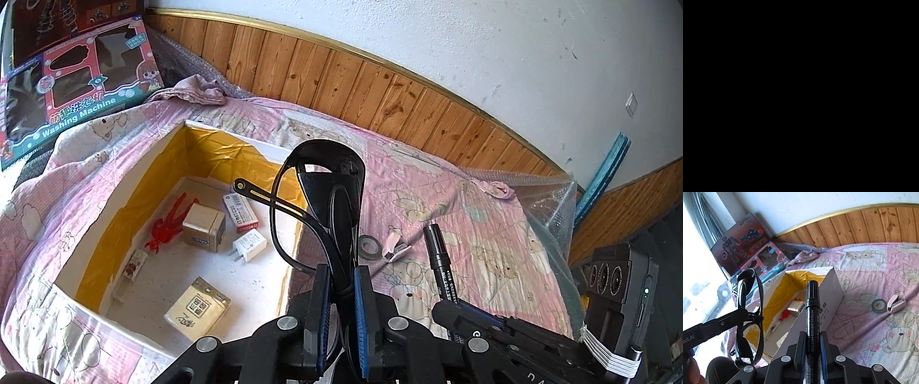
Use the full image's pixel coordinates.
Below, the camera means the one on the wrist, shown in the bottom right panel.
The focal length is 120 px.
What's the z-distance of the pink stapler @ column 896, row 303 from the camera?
about 0.257 m

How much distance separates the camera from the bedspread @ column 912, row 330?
about 0.193 m

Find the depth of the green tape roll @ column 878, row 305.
about 0.298 m

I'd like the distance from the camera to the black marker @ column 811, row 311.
about 0.124 m

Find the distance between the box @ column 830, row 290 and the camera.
about 0.339 m

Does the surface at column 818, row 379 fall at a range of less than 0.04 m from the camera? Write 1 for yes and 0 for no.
0

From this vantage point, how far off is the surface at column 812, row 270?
about 0.412 m

